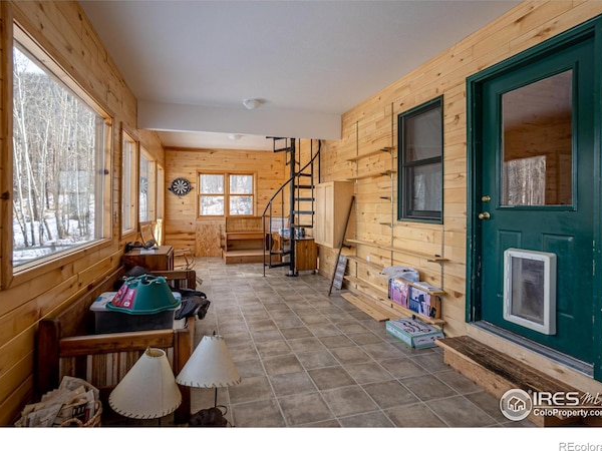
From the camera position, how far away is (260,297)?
480 centimetres

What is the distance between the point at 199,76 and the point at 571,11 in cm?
332

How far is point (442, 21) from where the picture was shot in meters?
2.77

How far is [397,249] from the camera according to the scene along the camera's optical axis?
153 inches

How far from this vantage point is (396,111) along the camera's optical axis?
13.5 feet

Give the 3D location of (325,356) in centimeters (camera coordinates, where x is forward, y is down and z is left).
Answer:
(289, 107, -20)

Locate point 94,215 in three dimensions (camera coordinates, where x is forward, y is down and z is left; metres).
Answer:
(3.14, -0.08, 1.82)

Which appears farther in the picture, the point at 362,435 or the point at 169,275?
the point at 169,275

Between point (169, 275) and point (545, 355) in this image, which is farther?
point (169, 275)

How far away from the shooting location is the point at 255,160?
932 cm

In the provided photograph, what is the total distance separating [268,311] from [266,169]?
5.82 m

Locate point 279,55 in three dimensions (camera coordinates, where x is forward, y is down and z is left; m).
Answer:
(3.38, -1.62, 0.20)

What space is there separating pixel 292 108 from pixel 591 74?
3.73m

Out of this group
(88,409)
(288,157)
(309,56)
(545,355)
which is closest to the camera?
(88,409)

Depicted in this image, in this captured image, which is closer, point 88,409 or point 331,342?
point 88,409

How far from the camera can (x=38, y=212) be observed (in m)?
2.08

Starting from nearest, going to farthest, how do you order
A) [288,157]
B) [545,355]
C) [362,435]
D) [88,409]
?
1. [362,435]
2. [88,409]
3. [545,355]
4. [288,157]

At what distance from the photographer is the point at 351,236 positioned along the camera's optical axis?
17.3 ft

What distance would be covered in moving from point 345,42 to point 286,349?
272 centimetres

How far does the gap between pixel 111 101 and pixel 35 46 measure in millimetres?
1563

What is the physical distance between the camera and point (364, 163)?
4939 mm

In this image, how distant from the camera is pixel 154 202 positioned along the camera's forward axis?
24.4 ft

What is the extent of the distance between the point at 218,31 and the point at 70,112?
4.26 feet
